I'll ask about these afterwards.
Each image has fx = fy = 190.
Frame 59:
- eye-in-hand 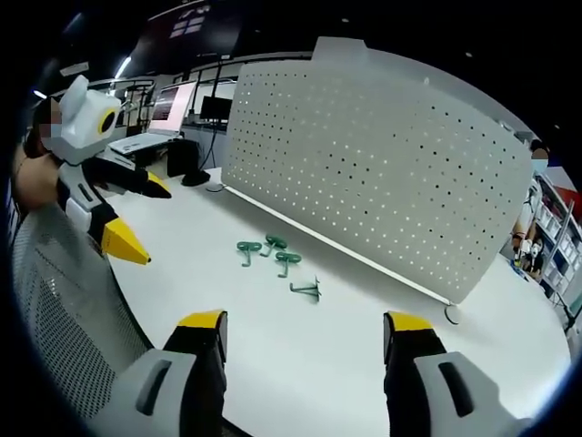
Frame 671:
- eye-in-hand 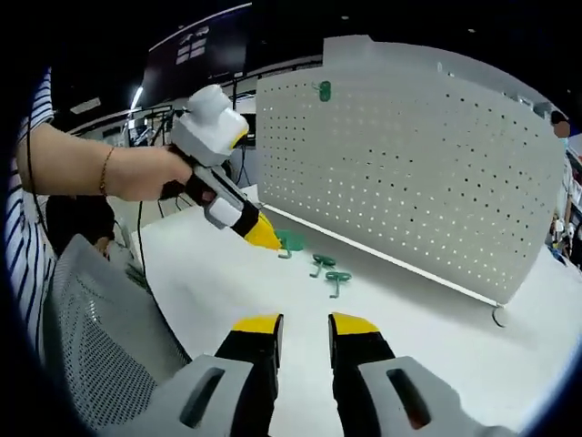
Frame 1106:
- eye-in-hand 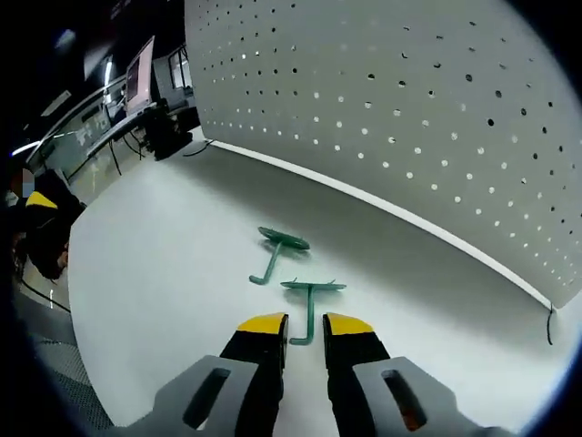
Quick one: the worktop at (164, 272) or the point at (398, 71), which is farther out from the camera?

worktop at (164, 272)

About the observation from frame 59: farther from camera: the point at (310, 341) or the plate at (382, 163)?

plate at (382, 163)

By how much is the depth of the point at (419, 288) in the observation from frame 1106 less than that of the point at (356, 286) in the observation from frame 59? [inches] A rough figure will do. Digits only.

7

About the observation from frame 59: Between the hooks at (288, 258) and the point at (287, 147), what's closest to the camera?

hooks at (288, 258)

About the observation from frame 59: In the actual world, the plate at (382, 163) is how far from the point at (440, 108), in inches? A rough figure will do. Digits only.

6

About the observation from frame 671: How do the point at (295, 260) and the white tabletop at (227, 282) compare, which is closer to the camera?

white tabletop at (227, 282)

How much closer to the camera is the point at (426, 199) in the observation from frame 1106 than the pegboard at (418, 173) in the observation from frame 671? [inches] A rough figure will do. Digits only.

5

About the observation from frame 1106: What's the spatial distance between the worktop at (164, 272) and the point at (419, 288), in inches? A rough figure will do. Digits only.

9

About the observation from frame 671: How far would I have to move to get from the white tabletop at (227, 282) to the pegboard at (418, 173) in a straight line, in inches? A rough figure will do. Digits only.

15

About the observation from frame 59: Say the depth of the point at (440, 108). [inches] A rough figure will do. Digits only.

9

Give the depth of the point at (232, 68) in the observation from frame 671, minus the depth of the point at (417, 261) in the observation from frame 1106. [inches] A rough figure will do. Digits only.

12

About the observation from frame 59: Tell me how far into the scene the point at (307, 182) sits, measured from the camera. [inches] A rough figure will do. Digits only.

16

